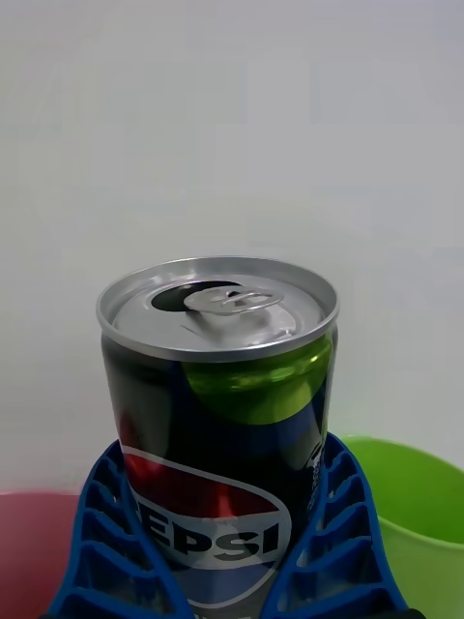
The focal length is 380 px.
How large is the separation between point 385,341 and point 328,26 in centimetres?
31.9

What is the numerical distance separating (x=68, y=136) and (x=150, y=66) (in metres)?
0.08

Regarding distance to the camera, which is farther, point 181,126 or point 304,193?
point 304,193

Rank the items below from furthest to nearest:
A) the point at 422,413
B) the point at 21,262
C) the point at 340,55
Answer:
1. the point at 422,413
2. the point at 340,55
3. the point at 21,262

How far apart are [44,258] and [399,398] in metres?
0.43

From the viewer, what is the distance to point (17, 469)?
0.28 m

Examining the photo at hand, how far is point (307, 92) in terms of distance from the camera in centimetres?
33.3

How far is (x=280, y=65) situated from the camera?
320 mm

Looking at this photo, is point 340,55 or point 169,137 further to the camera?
point 340,55

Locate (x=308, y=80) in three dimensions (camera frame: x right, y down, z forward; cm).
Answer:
(6.9, -20.3, 33.2)

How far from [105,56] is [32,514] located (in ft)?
1.09

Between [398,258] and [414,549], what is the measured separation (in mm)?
275

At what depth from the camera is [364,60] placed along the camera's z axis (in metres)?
0.35

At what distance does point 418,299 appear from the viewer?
17.44 inches

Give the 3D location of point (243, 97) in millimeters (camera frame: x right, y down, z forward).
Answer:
(10, -176, 309)

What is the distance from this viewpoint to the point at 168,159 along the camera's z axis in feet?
0.96

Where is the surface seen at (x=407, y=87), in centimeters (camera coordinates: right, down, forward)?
(17.7, -22.4, 37.7)

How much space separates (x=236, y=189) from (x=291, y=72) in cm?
11.4

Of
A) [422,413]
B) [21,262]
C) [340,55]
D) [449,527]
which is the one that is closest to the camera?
[21,262]

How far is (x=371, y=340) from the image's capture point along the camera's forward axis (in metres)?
0.42

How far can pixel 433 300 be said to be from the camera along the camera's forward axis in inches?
17.94

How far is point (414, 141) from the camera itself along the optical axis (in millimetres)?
392

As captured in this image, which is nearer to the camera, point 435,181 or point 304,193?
point 304,193
